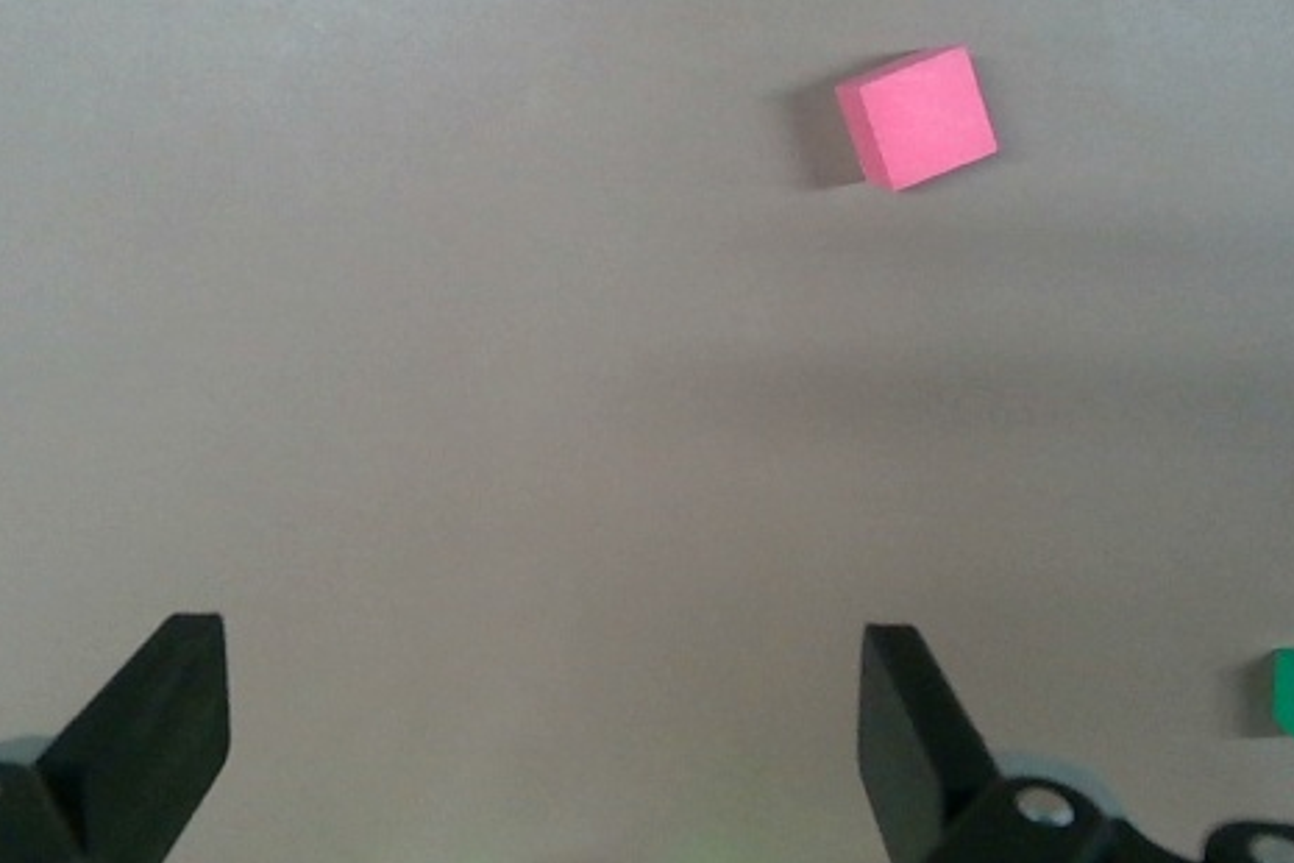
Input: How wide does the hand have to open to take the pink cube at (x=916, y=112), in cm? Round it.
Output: ~7 centimetres
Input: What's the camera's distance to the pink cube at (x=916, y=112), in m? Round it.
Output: ~0.56 metres
